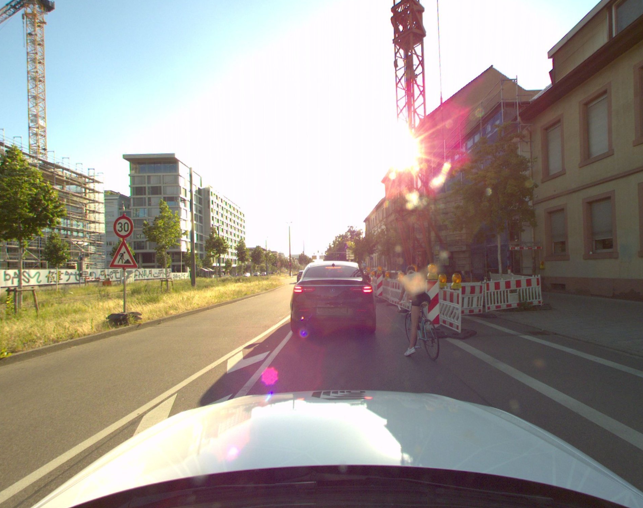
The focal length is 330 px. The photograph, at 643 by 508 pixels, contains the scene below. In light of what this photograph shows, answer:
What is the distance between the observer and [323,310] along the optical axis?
7.11m

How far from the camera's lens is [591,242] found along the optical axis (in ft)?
40.0

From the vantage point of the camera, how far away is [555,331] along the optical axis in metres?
7.43

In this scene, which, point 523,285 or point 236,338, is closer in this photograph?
point 236,338

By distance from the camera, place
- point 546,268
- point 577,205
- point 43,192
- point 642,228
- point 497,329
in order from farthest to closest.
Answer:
point 546,268
point 577,205
point 43,192
point 642,228
point 497,329

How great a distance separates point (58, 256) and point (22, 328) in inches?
1131

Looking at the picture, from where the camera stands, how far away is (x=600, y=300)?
10.7 meters

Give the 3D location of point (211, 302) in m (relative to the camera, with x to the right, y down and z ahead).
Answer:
(-4.49, 1.99, 13.55)

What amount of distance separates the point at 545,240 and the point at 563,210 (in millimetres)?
1543

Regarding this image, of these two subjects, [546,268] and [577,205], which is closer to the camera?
[577,205]

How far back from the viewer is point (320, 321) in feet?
24.0

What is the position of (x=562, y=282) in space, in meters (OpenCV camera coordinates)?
(10.27, 1.20, 13.56)

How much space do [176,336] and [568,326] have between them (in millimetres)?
9245

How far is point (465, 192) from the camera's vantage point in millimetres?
11532

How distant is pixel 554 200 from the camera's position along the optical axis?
1412cm

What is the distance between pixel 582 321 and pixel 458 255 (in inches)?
324

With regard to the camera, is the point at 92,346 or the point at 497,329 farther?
the point at 497,329

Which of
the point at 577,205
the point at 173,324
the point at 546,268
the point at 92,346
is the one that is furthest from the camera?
the point at 546,268

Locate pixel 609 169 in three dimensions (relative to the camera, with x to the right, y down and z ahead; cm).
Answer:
(1016, -291, 1131)

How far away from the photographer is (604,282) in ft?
37.6

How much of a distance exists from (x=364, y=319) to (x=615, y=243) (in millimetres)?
10218

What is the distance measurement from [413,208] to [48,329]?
1320cm

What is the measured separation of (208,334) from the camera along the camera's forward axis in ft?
25.6
